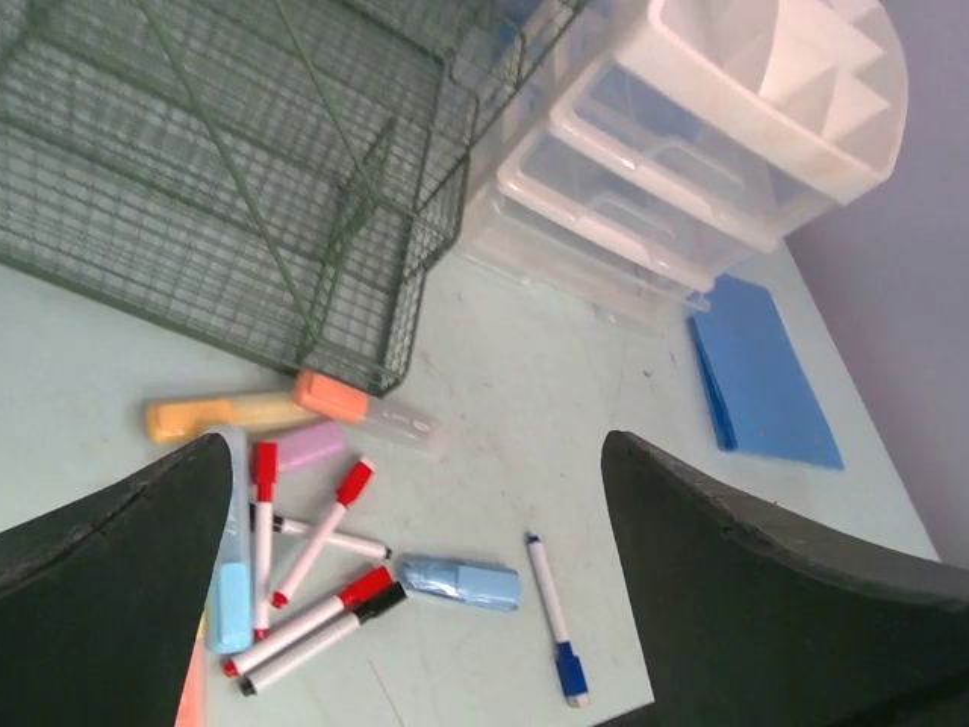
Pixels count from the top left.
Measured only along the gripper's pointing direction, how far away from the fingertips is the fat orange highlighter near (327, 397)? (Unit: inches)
6.2 inches
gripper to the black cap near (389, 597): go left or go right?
Left
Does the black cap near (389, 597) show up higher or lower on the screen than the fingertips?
Lower
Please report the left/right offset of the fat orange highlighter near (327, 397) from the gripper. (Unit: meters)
0.053 meters to the left
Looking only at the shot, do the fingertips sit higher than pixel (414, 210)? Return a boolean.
False
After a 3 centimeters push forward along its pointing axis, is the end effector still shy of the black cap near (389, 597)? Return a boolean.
True
